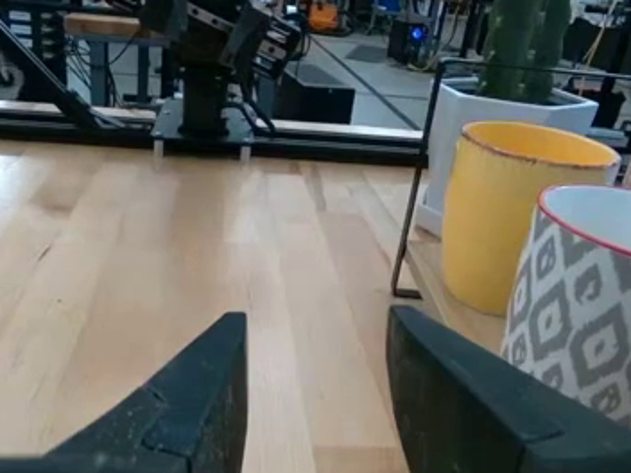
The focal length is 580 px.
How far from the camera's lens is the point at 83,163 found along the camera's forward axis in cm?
63.5

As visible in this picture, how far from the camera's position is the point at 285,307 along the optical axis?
42.6cm

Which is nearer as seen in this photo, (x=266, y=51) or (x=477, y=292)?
(x=477, y=292)

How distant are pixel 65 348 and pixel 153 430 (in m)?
0.319

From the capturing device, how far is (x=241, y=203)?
592 mm

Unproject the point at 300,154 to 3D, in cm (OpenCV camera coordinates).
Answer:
(-2.2, -10.4, 75.1)

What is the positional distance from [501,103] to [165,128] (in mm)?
399

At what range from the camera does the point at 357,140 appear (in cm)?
80.5

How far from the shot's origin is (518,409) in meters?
0.070

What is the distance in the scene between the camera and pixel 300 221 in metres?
0.569

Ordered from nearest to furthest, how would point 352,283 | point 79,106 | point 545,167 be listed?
point 545,167 < point 352,283 < point 79,106

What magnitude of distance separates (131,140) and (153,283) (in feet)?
1.118

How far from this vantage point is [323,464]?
0.965ft

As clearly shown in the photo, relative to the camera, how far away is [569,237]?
0.230 meters

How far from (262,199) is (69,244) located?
213 millimetres

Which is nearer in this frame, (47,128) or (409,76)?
(47,128)

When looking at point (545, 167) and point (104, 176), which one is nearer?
point (545, 167)

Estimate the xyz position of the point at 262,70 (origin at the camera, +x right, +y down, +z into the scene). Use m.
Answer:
(-0.055, -0.167, 0.587)

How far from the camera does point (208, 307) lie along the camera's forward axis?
1.348ft

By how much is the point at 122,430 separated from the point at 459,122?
509 mm

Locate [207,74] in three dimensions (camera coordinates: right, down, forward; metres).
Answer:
(-0.131, -0.194, 0.691)

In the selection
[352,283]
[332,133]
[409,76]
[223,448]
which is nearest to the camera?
[223,448]

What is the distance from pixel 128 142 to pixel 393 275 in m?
0.406
